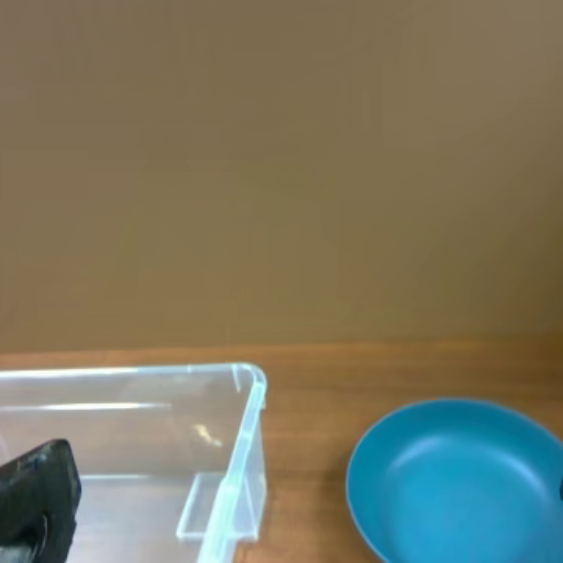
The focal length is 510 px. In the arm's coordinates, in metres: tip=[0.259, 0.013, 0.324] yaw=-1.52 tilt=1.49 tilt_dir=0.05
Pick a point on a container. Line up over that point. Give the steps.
Container: at (158, 424)
Where the gripper would land: below the picture
Gap right in the picture ~ -0.195 m
Gap up in the picture ~ 0.294 m
Picture right, in the arm's axes = (cos(yaw), sin(yaw)) = (cos(-1.52), sin(-1.52)) = (0.051, -0.999)
Picture up, in the arm's axes = (-sin(yaw), cos(yaw)) = (0.999, 0.051)
Move = gap right * picture right + gap up * picture up = -0.195 * (0.051, -0.999) + 0.294 * (0.999, 0.051) = (0.284, 0.210) m
Target = tip + move = (0.259, 0.013) + (0.284, 0.210) = (0.543, 0.223) m
Distance to move = sqrt(0.284**2 + 0.210**2) = 0.353 m
Lined up before moving (within 0.02 m)? 0.353 >= 0.02, so no
